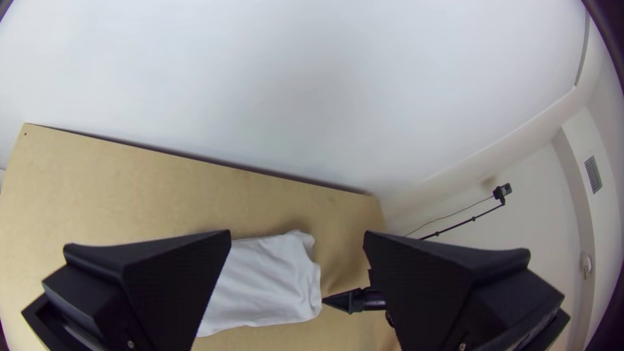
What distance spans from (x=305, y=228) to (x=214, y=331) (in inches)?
13.87

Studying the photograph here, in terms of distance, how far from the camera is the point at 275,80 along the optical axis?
1.118ft

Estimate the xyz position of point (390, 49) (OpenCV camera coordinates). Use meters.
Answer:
(0.152, -0.213, 0.302)

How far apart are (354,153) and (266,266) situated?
0.380 metres

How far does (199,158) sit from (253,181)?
0.147 m

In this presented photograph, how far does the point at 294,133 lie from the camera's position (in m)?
0.489

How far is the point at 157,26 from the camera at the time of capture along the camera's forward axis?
198 mm

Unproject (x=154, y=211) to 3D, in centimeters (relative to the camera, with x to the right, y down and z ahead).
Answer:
(-27.3, 6.3, 36.2)

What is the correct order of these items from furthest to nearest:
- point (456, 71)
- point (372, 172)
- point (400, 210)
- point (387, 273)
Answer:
point (400, 210) > point (372, 172) > point (456, 71) > point (387, 273)

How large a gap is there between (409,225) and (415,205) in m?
0.462

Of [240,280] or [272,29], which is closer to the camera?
[272,29]

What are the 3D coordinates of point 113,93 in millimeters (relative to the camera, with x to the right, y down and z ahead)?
(-312, -143, 263)

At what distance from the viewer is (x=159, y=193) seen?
0.383 metres

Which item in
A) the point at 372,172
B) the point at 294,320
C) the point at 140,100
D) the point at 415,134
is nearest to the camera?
the point at 140,100

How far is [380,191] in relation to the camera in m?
1.002

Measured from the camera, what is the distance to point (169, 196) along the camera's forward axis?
396 millimetres

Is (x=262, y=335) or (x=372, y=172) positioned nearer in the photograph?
(x=262, y=335)

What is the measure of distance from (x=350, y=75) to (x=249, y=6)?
0.208 metres

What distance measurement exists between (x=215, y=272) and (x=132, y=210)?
0.366 meters

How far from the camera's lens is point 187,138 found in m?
0.429

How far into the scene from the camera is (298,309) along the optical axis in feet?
1.530

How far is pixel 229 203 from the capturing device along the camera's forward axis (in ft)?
1.578

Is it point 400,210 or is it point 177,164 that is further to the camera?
point 400,210
